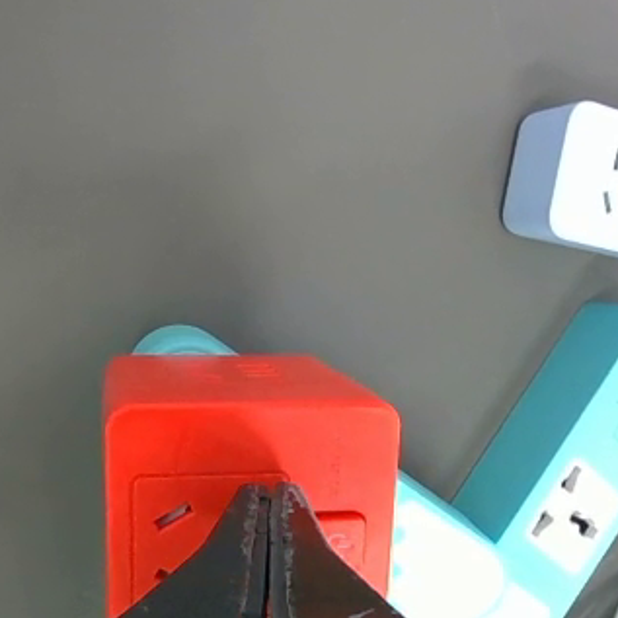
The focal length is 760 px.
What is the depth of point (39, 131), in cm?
20.5
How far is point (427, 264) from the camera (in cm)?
26.1
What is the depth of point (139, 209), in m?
0.220
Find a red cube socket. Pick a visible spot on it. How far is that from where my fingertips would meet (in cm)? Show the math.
Where the fingertips would meet: pixel (268, 503), depth ≈ 14.9 cm
Red cube socket: pixel (199, 424), depth ≈ 14.3 cm
Forward = object depth - fingertip depth = 14.3 - 14.9 = -0.6 cm
Right of the fingertips ≈ -1.3 cm
Down from the fingertips ≈ -1.6 cm
Straight-line distance = sqrt(forward^2 + right^2 + down^2) = sqrt((-0.6)^2 + (-1.3)^2 + (-1.6)^2) = 2.1 cm
